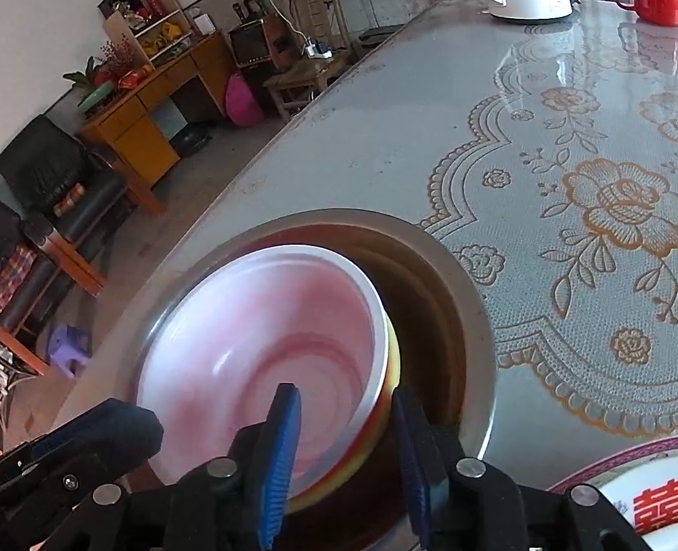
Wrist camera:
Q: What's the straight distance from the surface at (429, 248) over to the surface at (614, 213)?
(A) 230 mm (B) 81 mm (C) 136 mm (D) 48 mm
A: C
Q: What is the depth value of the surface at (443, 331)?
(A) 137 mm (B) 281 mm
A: A
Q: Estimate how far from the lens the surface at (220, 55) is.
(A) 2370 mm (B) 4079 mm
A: A
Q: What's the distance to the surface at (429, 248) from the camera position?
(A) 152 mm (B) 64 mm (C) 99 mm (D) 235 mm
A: A
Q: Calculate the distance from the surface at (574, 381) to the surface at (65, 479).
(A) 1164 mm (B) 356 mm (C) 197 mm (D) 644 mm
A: C
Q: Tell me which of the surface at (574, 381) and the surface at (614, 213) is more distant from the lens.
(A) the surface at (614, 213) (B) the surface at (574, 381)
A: A
